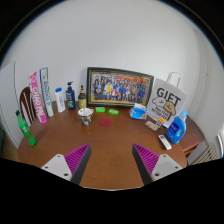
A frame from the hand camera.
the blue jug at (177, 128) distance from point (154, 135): 185mm
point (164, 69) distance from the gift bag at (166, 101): 424mm
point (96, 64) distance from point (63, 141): 665mm
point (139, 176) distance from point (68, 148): 405mm
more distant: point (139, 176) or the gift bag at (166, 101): The gift bag at (166, 101)
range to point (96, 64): 691mm
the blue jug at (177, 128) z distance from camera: 478mm
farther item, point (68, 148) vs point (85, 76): Point (85, 76)
